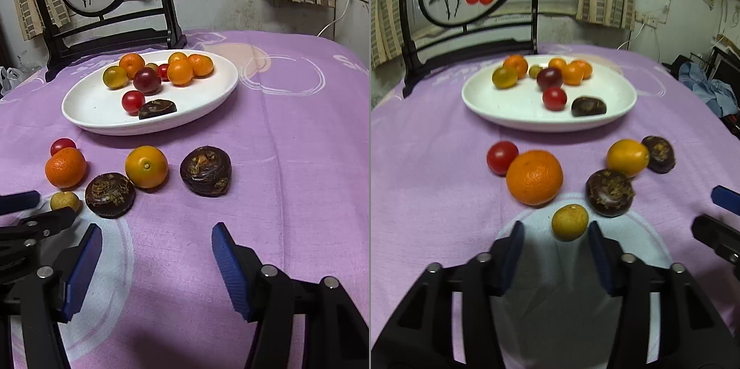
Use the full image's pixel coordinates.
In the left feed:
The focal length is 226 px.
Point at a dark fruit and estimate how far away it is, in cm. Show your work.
Position in the image: (206, 171)
Opposite edges: (180, 171), (231, 171)
Apparent size = 231 - 180 = 51 px
True size: about 4.3 cm
Distance from the camera = focal length * true size / apparent size = 226 * 4.3 / 51 = 19.1 cm
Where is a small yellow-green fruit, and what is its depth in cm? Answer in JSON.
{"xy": [65, 201], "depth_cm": 18.6}
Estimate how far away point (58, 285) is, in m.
0.071
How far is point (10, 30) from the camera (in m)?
1.119
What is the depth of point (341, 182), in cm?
15.5
